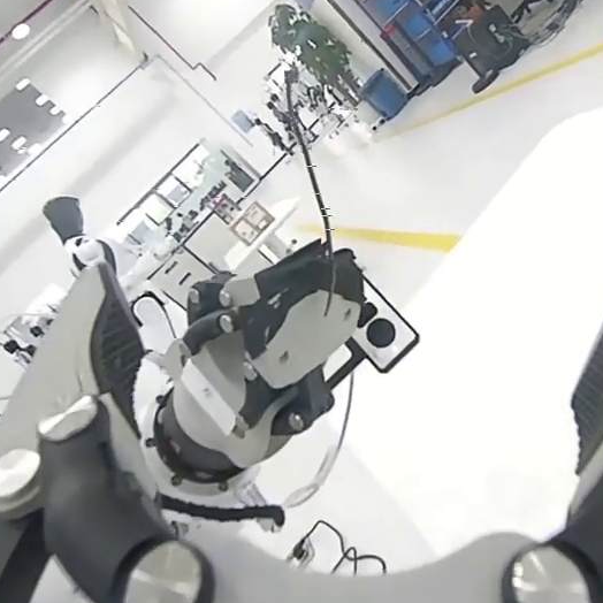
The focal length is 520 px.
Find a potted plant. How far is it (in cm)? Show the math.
Pixel: (307, 43)
Endpoints: (272, 13), (360, 89)
Span in the image = sqrt((360 - 272)^2 + (89 - 13)^2) = 116 px
Physical span ≈ 132.4 cm
Depth = focal length * physical span / span in the image = 520 * 132.4 / 116 = 593.5 cm
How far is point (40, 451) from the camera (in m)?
0.084
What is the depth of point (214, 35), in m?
6.682
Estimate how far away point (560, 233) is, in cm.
55.8
